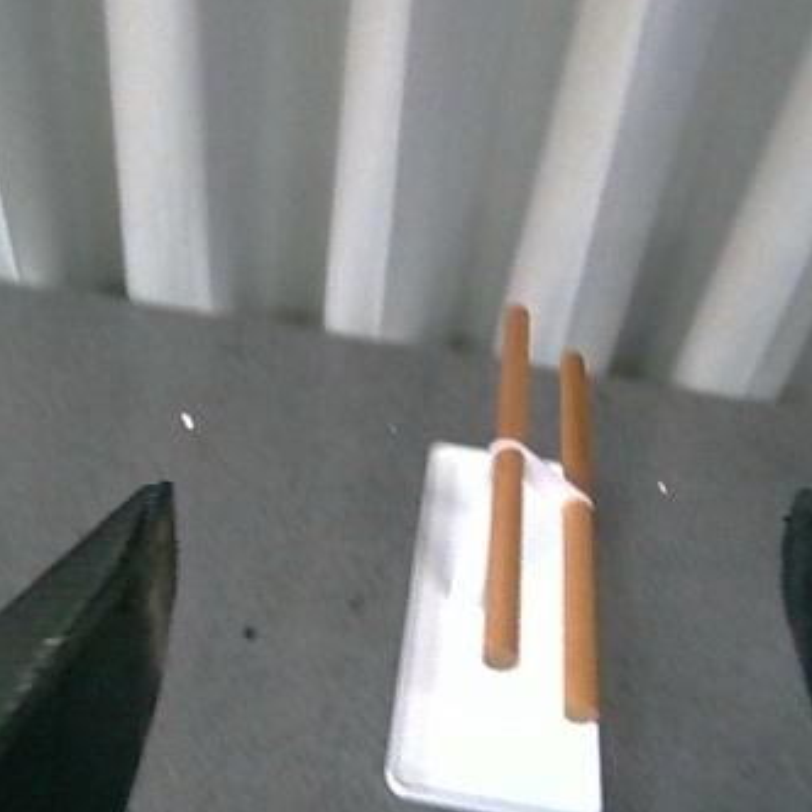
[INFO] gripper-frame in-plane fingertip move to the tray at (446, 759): right 2 centimeters, down 33 centimeters
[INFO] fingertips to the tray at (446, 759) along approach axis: 21 centimeters
